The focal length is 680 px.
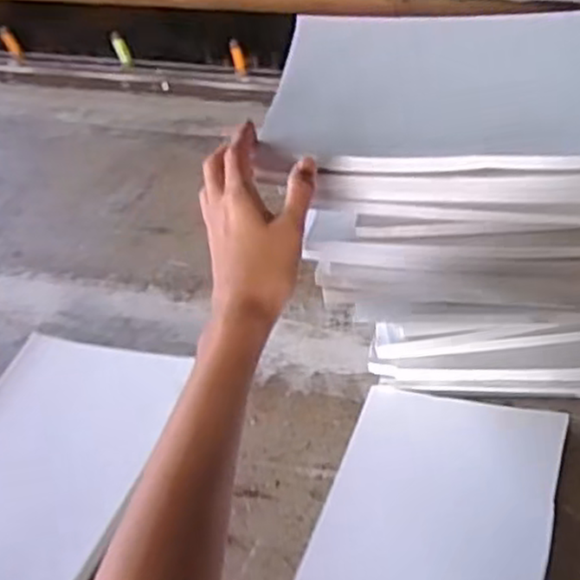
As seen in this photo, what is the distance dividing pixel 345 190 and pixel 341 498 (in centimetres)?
25.9

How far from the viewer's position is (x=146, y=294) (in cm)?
85.1

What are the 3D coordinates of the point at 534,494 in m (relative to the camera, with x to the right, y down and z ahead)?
(0.205, 0.173, 0.534)

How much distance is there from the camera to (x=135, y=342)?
80.7 centimetres

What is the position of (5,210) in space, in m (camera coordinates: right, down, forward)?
(-0.350, -0.086, 1.033)

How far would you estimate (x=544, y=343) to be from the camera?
0.581 m

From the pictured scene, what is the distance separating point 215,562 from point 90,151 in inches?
32.31

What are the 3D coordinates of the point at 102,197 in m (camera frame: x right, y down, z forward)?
(-0.226, -0.104, 0.998)

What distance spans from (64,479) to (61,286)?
268 mm

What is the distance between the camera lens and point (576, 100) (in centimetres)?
58.5

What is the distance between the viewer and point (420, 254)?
1.688 feet

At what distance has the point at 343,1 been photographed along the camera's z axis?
53.92 inches

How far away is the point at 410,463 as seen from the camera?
1.942 ft

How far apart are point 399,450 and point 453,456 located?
5.0cm

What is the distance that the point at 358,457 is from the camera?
605mm

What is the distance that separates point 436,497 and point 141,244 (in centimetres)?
50.7

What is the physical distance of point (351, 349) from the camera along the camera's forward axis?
0.724m

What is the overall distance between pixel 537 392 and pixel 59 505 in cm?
46.7
